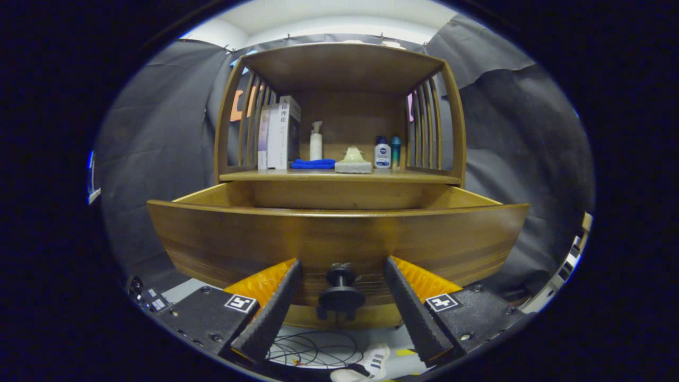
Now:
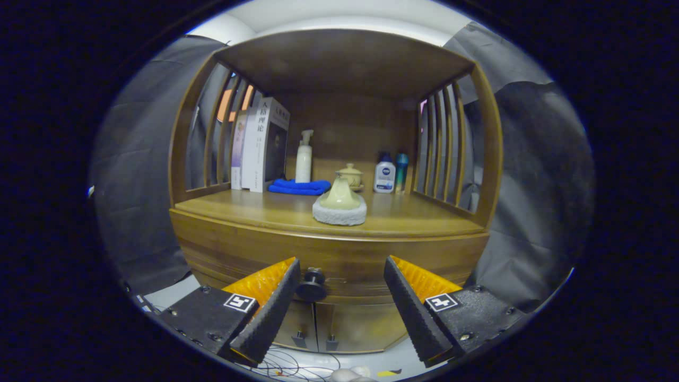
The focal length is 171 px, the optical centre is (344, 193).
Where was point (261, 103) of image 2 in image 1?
[282, 99]
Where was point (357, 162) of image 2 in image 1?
[359, 145]
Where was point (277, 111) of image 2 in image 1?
[293, 106]
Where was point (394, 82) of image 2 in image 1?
[384, 80]
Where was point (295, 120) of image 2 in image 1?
[306, 113]
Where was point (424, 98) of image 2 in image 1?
[410, 92]
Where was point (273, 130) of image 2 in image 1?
[291, 121]
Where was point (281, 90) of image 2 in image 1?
[293, 90]
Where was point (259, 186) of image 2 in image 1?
[284, 164]
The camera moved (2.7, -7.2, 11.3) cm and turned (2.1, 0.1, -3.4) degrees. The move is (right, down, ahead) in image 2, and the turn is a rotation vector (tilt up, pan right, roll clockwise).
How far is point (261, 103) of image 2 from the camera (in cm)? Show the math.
Match in image 1: (282, 99)
Lens distortion: too large to triangulate
Estimated depth ≈ 32.8 cm
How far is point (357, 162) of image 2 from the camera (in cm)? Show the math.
Match in image 1: (359, 145)
Lens distortion: too large to triangulate
Estimated depth ≈ 52.2 cm
